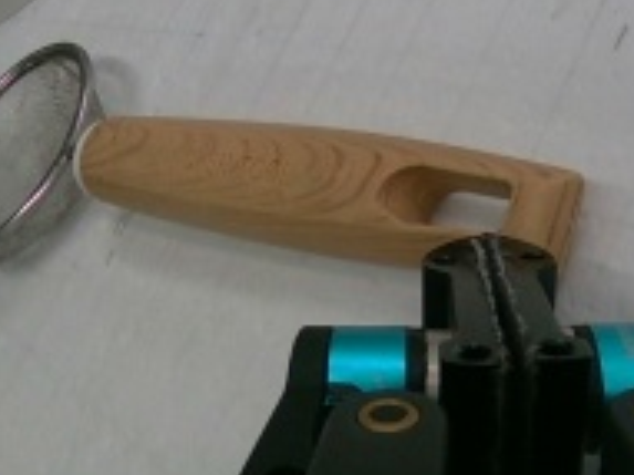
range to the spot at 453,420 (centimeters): 7.1
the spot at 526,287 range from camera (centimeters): 8.2
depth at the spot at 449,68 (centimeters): 13.6
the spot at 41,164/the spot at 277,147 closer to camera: spot at 277,147
